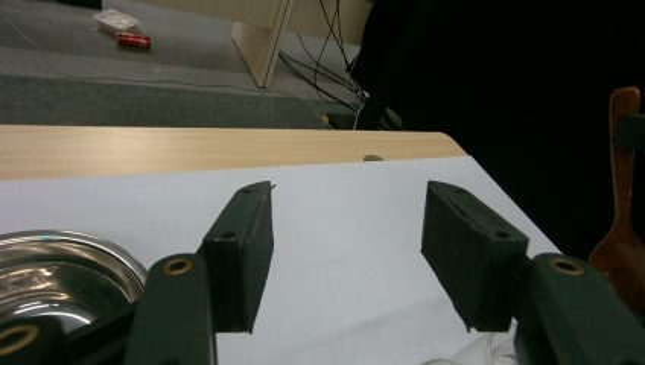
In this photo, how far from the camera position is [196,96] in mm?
1568

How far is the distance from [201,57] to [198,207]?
1.774 meters

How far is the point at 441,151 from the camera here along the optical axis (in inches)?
24.59

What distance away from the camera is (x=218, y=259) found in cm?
6.9

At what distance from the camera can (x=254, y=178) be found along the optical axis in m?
0.369

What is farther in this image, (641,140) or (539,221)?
(539,221)

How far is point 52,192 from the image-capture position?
0.898 feet

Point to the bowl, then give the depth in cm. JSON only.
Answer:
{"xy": [60, 269], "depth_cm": 20.7}

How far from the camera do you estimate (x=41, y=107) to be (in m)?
1.183

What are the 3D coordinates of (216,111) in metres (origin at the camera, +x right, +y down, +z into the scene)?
(-0.489, -0.333, 1.539)

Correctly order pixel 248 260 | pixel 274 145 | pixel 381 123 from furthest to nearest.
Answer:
pixel 381 123, pixel 274 145, pixel 248 260

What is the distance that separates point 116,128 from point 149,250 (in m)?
0.184

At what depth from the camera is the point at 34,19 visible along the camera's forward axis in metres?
1.524

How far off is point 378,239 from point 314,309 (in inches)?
4.73

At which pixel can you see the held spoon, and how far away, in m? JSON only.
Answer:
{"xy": [622, 228], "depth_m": 0.261}

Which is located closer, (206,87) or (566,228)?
(566,228)

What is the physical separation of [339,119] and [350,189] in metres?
1.476

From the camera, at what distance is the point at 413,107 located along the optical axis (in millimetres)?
1617

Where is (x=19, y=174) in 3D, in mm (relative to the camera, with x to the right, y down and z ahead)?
(-274, -8, 296)
